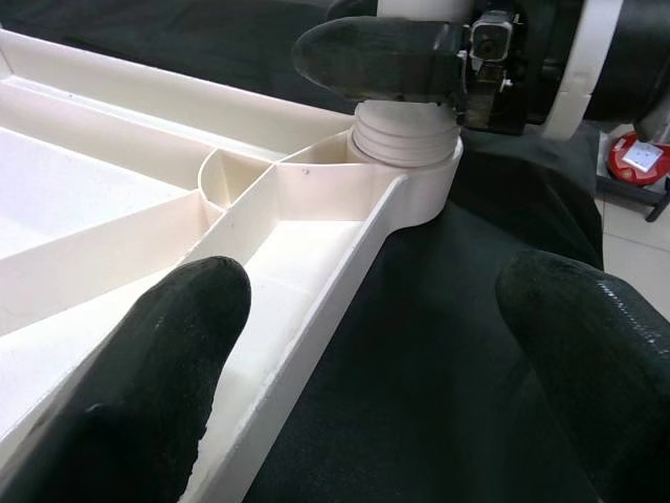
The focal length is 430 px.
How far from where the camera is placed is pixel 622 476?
0.063 m

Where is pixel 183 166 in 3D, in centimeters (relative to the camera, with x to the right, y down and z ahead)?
(-7.0, -3.9, 19.4)

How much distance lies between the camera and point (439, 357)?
6.02 inches

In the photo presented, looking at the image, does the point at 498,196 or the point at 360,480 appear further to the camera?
the point at 498,196

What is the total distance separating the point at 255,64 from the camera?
0.913 feet

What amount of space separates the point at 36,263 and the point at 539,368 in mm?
150

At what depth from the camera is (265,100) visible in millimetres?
208

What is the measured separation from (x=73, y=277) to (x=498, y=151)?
0.211 meters

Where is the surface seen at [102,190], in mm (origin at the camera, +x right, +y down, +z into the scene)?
(-110, -29, 198)

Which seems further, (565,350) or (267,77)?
(267,77)

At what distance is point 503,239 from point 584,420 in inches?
5.27

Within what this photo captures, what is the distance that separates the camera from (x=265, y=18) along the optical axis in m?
0.333

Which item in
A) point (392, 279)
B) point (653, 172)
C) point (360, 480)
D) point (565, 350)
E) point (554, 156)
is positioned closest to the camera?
point (565, 350)

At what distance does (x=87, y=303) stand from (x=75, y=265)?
14 mm

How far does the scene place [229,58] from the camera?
0.927 feet

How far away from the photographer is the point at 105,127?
0.202 meters

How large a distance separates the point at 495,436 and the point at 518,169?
0.144 metres

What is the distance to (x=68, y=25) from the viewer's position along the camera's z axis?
0.309 meters

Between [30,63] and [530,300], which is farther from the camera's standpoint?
[30,63]

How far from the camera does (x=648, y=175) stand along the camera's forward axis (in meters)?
1.041

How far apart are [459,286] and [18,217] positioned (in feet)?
0.634

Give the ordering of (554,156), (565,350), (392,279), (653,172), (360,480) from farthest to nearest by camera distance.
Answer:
(653,172) → (554,156) → (392,279) → (360,480) → (565,350)

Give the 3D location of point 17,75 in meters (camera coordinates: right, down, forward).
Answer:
(-0.190, -0.105, 0.252)
